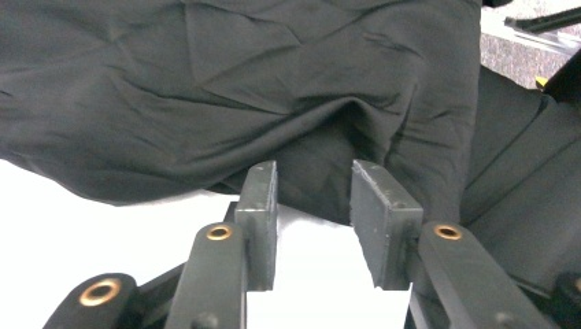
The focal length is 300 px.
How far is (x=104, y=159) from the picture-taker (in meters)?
0.108

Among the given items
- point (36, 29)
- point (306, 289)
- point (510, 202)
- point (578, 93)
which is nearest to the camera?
point (306, 289)

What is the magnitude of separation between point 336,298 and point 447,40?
0.139 meters

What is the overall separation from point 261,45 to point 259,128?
0.163 feet

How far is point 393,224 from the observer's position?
2.90 inches

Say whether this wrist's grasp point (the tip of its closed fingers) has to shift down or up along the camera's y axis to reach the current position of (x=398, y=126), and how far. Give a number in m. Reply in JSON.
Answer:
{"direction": "up", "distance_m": 0.024}

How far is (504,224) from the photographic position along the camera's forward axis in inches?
6.56

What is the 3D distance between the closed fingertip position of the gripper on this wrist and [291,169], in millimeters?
11

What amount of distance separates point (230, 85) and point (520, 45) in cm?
133.8

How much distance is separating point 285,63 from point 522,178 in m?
0.163

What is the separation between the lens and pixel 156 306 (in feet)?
0.199

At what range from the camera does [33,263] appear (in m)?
0.109

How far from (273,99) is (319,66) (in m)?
0.035

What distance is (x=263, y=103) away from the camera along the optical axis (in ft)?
0.399

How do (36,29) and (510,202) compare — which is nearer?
(36,29)

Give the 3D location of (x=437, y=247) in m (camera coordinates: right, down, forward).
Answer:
(0.032, 0.018, 0.063)

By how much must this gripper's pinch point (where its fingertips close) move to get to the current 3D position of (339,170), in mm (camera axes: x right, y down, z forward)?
(10, -5, 6)

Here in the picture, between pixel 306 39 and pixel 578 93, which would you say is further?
pixel 578 93

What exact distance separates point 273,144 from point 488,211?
0.143 metres

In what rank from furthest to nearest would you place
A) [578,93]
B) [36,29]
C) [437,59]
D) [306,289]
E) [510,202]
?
[578,93] → [510,202] → [437,59] → [36,29] → [306,289]

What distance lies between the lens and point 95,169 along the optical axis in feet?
0.355

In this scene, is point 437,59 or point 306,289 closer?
point 306,289

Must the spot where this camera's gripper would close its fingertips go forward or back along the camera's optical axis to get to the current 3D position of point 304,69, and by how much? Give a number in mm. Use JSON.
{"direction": "forward", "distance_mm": 26}

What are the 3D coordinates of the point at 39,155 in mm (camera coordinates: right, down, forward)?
(-90, -3, 105)

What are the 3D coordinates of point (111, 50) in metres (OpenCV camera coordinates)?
(-0.073, -0.047, 0.121)

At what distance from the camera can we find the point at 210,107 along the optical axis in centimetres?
12.4

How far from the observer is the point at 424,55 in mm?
151
